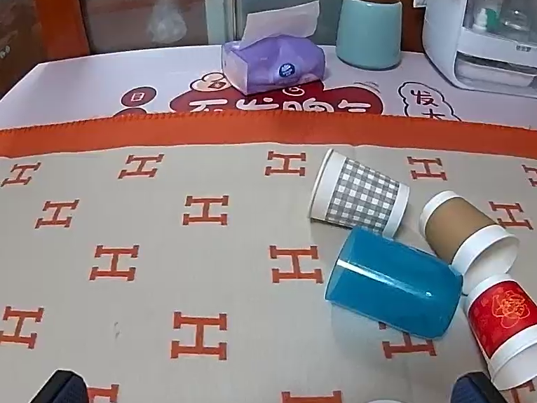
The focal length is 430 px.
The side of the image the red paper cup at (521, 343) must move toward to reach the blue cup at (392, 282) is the left.
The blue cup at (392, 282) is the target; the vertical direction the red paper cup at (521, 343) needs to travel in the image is up.
